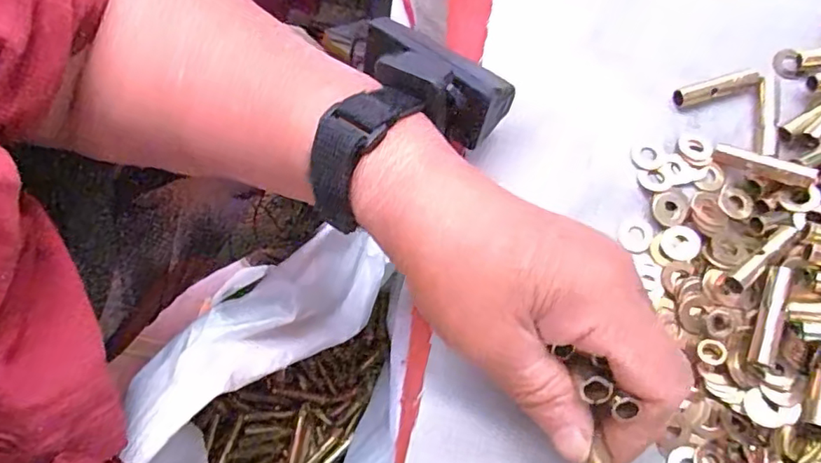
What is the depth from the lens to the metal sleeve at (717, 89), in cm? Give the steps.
Opposite edges: (672, 101), (761, 76)
Actual span parallel to the image plane ≈ 4.7 cm
Span in pixels = √((761 − 672)² + (101 − 76)²) = 92 px
Focal length ≈ 550 px
Depth = focal length × actual span / span in pixels = 550 × 4.7 / 92 = 28.1 cm
